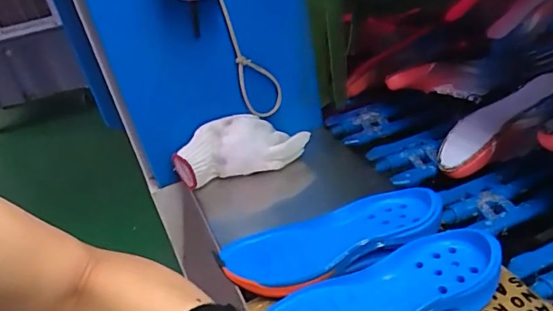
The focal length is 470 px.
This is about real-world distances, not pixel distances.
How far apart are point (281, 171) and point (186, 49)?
217 millimetres

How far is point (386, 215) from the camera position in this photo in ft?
1.714

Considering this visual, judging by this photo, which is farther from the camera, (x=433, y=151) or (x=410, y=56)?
(x=410, y=56)

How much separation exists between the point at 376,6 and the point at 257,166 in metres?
0.372

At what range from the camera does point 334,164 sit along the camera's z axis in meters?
0.696

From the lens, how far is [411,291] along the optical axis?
433mm

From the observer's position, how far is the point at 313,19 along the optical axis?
2.482 feet

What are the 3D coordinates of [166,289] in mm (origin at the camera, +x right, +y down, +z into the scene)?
(-79, 96, 336)

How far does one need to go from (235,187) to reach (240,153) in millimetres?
59

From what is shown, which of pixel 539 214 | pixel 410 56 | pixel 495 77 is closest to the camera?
pixel 539 214

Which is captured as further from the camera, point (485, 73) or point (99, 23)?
point (485, 73)

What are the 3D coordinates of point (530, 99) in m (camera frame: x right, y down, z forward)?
(0.356, -0.079, 0.655)

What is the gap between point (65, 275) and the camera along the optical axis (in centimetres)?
31.5

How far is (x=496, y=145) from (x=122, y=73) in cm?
51.0

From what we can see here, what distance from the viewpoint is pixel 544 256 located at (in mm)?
506

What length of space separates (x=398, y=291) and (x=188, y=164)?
0.334 m

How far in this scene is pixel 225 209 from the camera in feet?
2.236

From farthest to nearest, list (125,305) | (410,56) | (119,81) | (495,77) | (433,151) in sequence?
(410,56), (495,77), (433,151), (119,81), (125,305)

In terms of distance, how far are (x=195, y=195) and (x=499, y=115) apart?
0.445 meters

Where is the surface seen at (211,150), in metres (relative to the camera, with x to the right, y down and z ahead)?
(-0.091, -0.007, 0.659)

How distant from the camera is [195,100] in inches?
26.17

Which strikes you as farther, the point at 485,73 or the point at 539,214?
the point at 485,73

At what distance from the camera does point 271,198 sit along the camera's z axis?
0.687 m
